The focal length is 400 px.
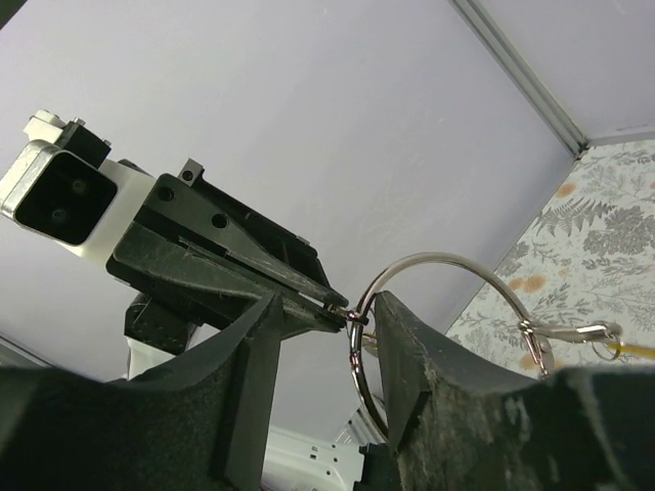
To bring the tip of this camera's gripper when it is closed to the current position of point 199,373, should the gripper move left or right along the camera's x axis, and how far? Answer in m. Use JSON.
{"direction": "left", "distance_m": 0.024}

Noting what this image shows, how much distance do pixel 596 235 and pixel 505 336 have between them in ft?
0.759

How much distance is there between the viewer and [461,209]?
0.860 meters

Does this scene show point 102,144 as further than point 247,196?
No

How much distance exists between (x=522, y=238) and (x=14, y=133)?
0.940 meters

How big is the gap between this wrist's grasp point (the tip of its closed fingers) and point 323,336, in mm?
689

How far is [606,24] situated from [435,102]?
11.66 inches

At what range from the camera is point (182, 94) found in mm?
695

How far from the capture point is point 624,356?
511 millimetres

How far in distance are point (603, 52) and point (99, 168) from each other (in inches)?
32.08

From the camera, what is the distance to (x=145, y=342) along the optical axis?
0.347 m

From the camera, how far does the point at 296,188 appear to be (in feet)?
2.514

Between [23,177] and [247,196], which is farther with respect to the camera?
[247,196]

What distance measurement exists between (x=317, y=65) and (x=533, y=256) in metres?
0.544

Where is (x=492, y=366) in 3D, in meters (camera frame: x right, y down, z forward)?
(0.032, 0.023, 0.080)

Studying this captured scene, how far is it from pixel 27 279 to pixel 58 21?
1.431 ft

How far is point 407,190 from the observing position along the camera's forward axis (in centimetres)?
82.4

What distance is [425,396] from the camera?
7.4cm

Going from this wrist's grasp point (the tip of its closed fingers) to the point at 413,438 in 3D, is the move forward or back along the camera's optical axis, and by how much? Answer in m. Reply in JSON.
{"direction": "back", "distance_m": 0.065}

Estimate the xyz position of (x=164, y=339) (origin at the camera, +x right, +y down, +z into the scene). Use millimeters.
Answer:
(-142, 76, 338)

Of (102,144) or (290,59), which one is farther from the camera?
(290,59)

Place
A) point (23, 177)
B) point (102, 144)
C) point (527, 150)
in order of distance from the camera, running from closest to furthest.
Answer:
1. point (23, 177)
2. point (102, 144)
3. point (527, 150)

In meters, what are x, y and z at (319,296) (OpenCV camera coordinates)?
(-0.005, 0.020, 0.179)

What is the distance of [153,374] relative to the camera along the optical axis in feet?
0.246

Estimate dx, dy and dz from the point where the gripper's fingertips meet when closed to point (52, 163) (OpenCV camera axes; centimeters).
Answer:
(-13.6, -6.1, 4.4)

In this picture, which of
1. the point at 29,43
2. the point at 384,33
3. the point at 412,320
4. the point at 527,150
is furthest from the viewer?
the point at 527,150

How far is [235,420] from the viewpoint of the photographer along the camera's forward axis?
7.9 cm
